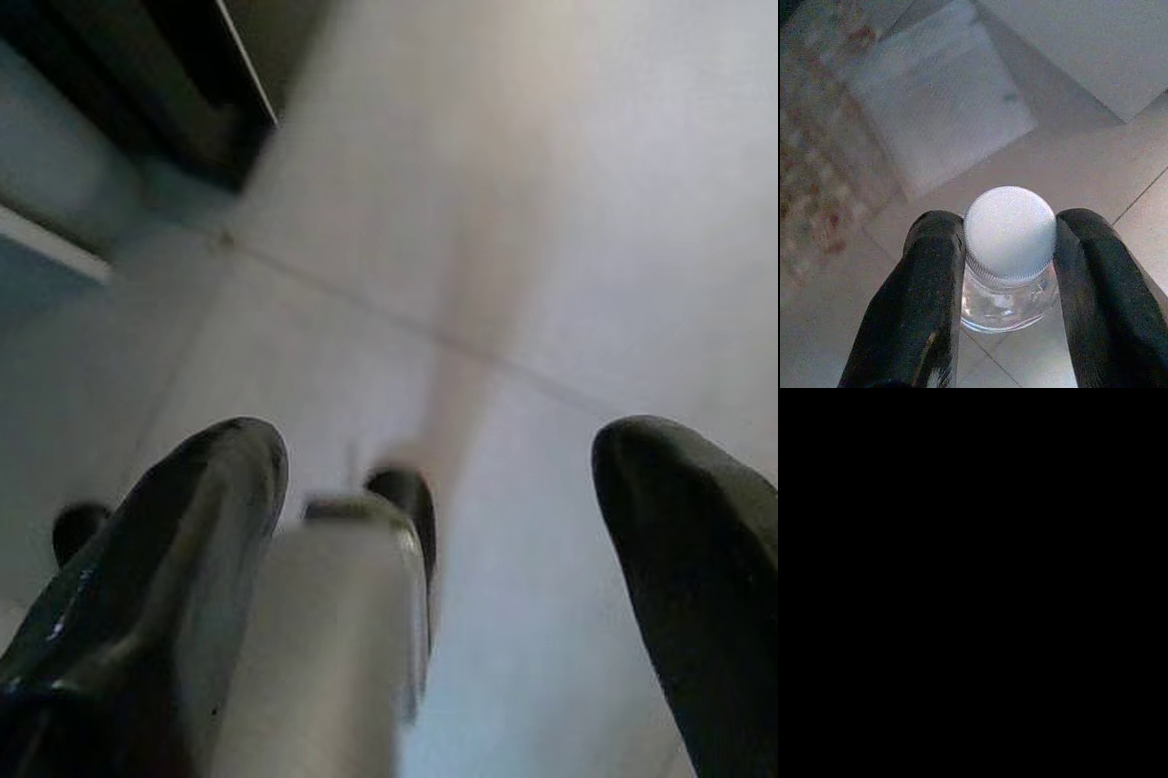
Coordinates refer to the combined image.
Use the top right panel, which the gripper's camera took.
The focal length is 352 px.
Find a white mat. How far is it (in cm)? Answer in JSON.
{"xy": [938, 93], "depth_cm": 68.2}
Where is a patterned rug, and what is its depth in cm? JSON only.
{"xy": [785, 171], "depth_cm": 73.8}
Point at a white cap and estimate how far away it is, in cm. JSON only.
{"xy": [1011, 229], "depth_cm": 9.5}
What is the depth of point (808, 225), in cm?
72.6
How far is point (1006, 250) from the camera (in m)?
0.093
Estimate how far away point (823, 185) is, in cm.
72.1
